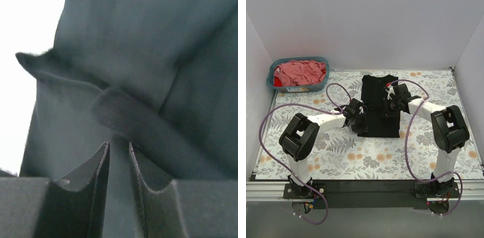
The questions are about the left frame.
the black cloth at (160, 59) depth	14.3 cm
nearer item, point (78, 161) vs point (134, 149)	Point (134, 149)
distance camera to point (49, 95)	20.2 cm
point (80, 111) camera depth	18.7 cm
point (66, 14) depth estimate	18.2 cm
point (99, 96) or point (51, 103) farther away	Point (51, 103)
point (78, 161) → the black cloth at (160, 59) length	12.7 cm
